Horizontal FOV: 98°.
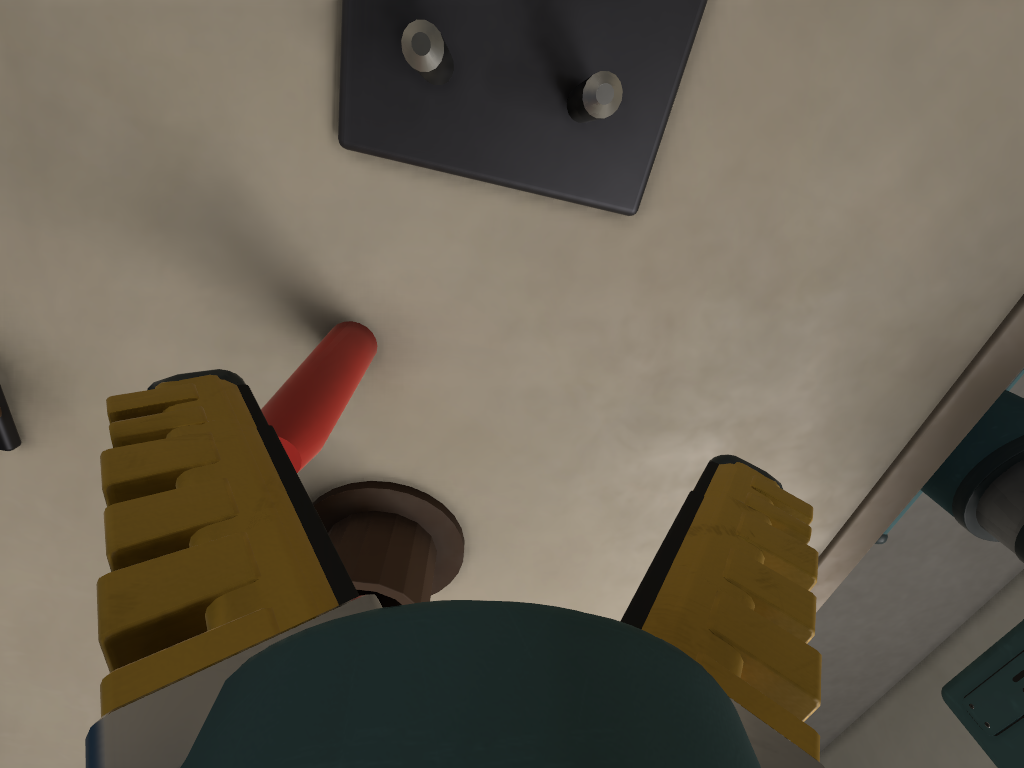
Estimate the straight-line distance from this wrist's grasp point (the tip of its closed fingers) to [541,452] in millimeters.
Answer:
254

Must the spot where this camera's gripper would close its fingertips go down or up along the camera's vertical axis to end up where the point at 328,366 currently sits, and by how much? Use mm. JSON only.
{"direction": "up", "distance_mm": 31}

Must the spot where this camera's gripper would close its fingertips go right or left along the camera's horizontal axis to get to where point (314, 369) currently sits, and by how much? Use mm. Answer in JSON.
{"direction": "left", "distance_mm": 100}

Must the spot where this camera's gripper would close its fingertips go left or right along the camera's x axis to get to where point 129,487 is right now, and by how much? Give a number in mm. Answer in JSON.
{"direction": "left", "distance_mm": 51}

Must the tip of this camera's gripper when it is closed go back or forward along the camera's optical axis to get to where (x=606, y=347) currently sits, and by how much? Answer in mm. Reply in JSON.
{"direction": "forward", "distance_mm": 206}

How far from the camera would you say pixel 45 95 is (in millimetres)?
240

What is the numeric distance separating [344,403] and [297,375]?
28 mm

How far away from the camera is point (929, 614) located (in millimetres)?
1756

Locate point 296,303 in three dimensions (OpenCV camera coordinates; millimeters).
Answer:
(-146, -54, 299)

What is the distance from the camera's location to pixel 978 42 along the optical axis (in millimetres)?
242

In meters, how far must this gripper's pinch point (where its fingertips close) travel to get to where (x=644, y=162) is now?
0.22

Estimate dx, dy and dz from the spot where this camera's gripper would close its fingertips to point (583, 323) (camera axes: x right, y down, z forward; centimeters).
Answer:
(5.8, -6.4, 19.7)

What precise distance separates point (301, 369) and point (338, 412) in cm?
3.3

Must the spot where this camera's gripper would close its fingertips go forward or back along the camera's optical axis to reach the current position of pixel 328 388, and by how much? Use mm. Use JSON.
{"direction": "forward", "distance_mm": 118}

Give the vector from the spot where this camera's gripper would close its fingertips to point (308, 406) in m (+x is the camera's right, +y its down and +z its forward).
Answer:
(-0.091, -0.010, 0.098)

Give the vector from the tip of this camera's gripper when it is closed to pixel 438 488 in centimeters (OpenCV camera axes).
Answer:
(-5.6, 6.9, 26.4)

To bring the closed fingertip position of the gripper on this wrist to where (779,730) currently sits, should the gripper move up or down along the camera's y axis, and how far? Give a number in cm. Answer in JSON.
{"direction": "down", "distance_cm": 2.2}

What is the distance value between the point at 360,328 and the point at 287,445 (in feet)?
0.41

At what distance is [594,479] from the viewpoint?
1.252 feet

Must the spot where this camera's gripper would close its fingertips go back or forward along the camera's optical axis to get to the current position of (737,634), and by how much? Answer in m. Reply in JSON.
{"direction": "back", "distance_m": 0.050}
